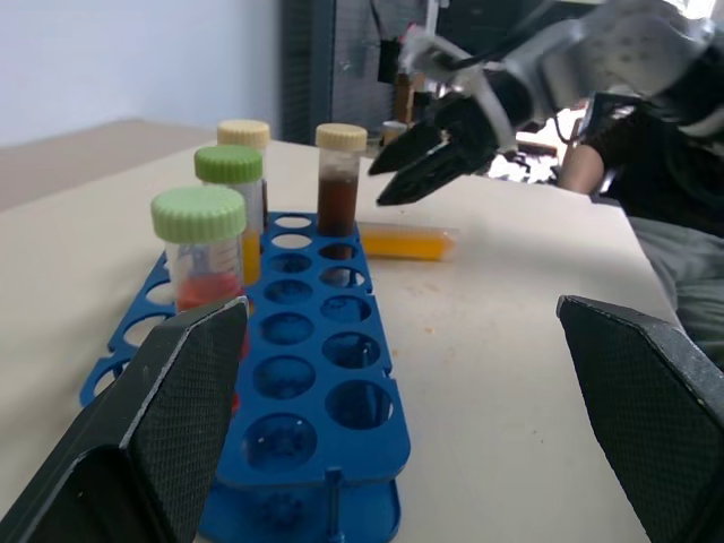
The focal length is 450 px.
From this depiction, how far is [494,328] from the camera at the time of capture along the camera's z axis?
1.031 feet

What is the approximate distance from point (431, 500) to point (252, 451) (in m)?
0.08

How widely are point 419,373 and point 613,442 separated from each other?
0.19 metres

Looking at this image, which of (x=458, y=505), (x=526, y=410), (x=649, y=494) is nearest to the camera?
(x=649, y=494)

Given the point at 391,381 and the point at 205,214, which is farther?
the point at 391,381

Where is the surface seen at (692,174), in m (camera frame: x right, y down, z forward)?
(0.732, -0.216, 0.973)

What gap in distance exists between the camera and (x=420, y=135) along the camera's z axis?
380 mm

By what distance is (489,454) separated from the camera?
0.22 metres

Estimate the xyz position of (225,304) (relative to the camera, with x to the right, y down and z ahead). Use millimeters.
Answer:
(-27, 6, 88)

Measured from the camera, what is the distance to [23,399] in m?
0.22

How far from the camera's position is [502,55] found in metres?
0.33

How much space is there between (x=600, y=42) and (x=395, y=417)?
29.8 centimetres

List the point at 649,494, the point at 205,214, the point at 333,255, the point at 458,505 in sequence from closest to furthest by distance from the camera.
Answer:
the point at 649,494
the point at 205,214
the point at 458,505
the point at 333,255

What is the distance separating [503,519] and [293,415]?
0.10m

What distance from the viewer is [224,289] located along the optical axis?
18.1 centimetres

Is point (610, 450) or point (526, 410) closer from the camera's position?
point (610, 450)

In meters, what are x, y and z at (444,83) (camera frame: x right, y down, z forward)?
(0.064, -0.148, 0.348)

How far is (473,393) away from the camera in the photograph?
0.26 m

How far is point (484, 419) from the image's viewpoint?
23.9 cm

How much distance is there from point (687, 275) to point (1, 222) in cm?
117.3

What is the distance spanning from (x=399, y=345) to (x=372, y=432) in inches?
4.74

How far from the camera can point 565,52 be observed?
12.35 inches

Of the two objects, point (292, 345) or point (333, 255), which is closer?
point (292, 345)
